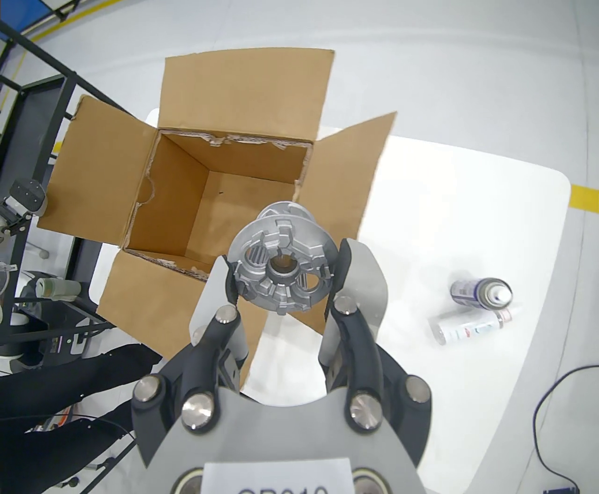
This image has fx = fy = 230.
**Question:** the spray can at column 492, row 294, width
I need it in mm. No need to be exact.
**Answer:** 40

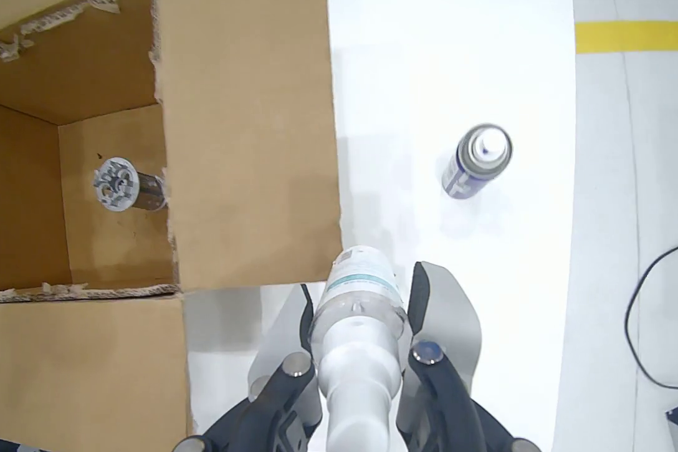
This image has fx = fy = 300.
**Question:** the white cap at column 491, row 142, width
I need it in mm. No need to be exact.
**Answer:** 26

